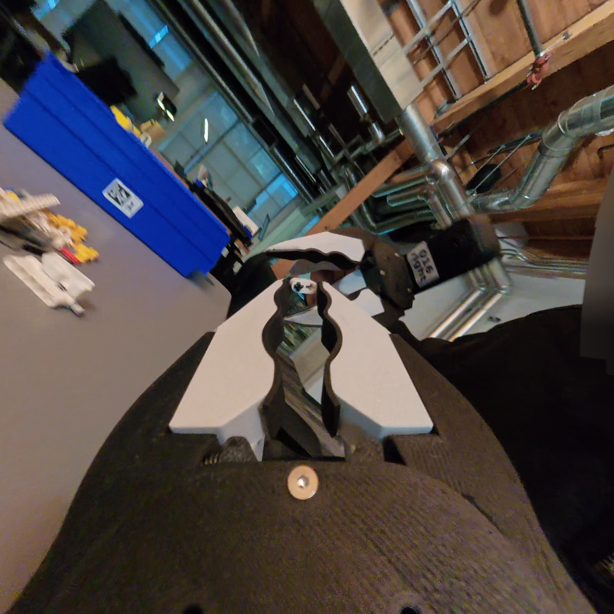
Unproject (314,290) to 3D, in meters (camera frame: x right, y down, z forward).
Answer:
(0.004, -0.009, 0.147)

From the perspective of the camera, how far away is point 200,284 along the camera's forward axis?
18.76 inches

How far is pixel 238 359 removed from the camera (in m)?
0.08

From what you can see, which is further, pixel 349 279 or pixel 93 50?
pixel 93 50

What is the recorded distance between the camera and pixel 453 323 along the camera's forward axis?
298.7 cm

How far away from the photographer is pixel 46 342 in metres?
0.14

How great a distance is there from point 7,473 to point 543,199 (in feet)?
11.18

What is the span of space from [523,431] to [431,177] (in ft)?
8.98

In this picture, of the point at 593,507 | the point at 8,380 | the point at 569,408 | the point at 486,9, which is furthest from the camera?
the point at 486,9

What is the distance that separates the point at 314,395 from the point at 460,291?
7.481 feet

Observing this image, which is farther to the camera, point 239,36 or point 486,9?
point 239,36

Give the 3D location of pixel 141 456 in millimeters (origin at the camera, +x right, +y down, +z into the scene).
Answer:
(-37, 33, 58)

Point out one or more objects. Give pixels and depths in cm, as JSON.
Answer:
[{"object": "black sleeve", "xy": [531, 382], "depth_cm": 23.2}, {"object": "hex-socket screw", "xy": [303, 482], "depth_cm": 5.2}, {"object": "desk", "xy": [99, 332], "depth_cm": 17.8}]

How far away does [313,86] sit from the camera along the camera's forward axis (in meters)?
3.91

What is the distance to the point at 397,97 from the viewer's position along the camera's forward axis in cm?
225.9

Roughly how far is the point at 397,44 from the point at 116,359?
3.14m

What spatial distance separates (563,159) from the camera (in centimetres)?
175.2

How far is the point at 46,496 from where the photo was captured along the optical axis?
0.09m
